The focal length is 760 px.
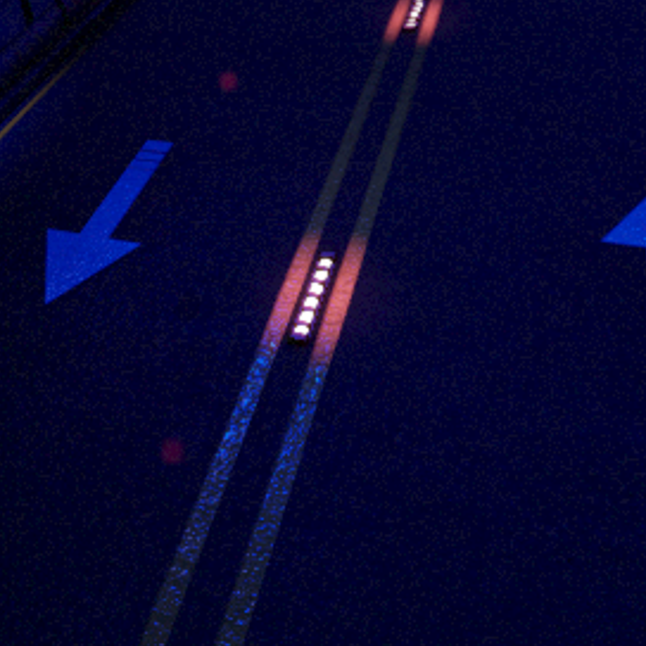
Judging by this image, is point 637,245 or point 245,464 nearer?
point 245,464

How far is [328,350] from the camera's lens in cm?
685

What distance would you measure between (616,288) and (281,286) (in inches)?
119

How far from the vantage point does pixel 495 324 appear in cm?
707

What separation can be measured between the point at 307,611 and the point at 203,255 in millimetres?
3704

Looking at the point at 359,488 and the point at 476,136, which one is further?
the point at 476,136

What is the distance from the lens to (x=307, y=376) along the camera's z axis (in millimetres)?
6643

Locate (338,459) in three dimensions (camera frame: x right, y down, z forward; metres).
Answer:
(0.07, 1.02, 6.09)

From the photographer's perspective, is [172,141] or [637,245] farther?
[172,141]

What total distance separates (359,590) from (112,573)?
1.71 m

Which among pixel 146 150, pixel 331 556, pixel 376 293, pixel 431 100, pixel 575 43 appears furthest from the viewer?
pixel 575 43

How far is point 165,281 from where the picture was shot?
7441 millimetres

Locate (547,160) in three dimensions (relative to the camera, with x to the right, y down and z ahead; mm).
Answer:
(2417, -1843, 8744)

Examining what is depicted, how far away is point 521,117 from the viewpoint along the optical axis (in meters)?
9.35

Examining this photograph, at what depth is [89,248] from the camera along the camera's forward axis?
25.6ft

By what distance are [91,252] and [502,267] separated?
13.5 feet

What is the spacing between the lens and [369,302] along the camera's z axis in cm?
725

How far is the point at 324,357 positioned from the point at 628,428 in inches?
93.4

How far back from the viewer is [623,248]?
25.4 feet

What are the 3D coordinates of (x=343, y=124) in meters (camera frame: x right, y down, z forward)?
(0.22, -2.48, 9.34)

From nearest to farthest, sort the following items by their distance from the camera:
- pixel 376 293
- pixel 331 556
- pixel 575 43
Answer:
1. pixel 331 556
2. pixel 376 293
3. pixel 575 43

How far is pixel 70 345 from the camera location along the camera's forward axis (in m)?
6.86

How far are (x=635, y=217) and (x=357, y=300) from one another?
2987 millimetres
